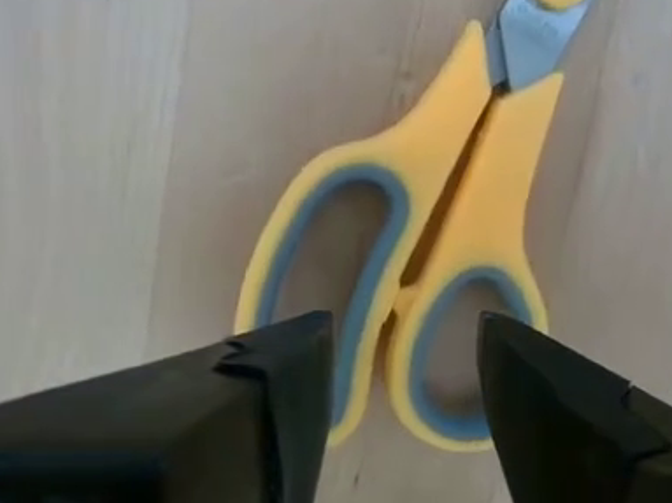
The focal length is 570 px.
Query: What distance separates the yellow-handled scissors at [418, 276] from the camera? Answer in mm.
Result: Approx. 121 mm.
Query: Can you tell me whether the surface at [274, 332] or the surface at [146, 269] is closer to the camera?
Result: The surface at [274, 332].
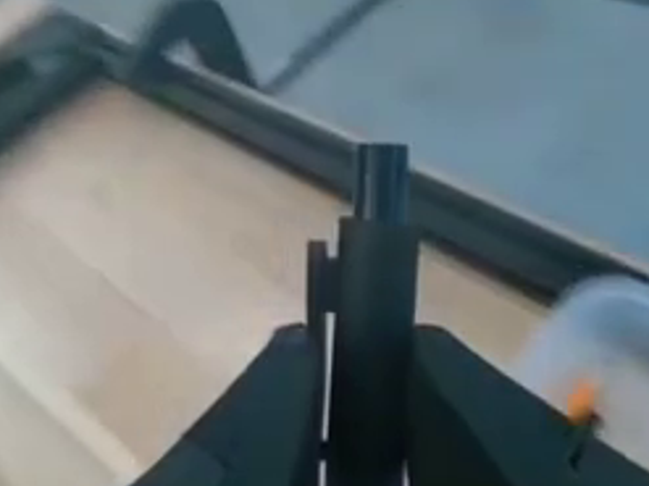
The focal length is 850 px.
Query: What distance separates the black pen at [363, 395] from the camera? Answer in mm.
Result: Approx. 102 mm.
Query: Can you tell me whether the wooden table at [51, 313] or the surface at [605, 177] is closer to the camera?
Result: The wooden table at [51, 313].
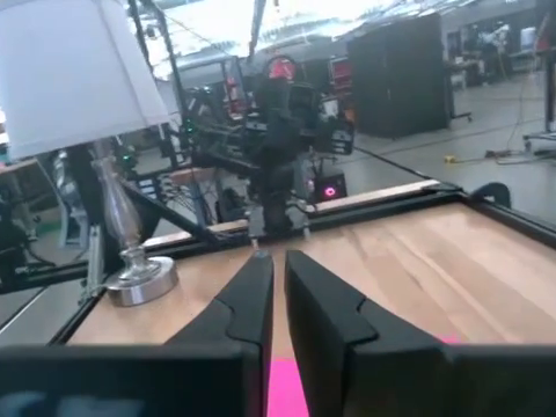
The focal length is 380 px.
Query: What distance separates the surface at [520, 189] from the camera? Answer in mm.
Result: Approx. 2979 mm.
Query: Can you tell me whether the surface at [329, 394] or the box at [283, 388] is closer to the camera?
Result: The surface at [329, 394].
